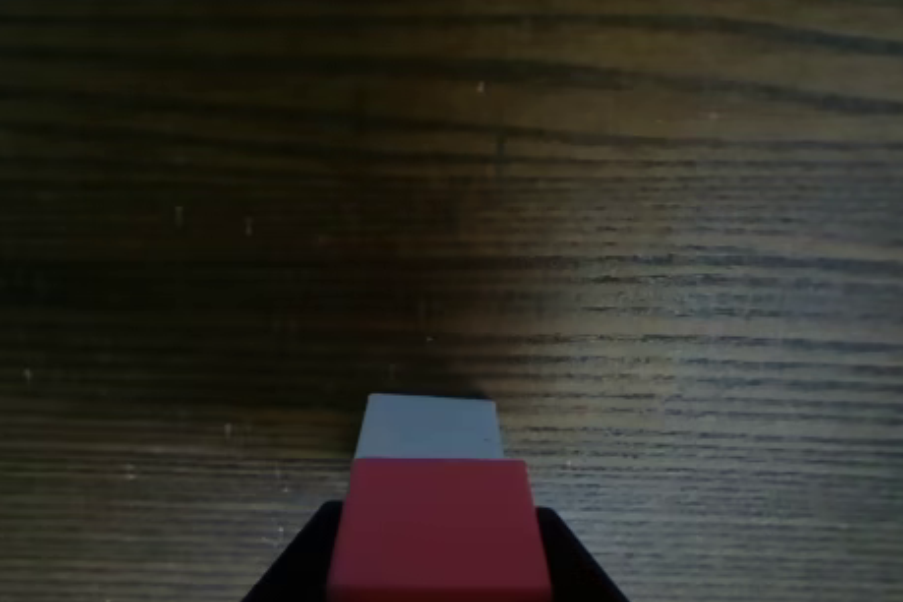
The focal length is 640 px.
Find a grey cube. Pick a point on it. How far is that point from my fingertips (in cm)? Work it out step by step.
Where the fingertips would meet: pixel (432, 546), depth ≈ 9.6 cm
Grey cube: pixel (429, 427), depth ≈ 11.9 cm
Ahead = object depth - fingertip depth = 11.9 - 9.6 = 2.3 cm
Right of the fingertips ≈ 0.0 cm
Down from the fingertips ≈ -1.4 cm
Straight-line distance = √(ahead² + right² + down²) = √(2.3² + 0.0² + (-1.4)²) = 2.7 cm
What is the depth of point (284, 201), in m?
0.12
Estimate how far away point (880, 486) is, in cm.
13.7
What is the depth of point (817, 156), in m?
0.12
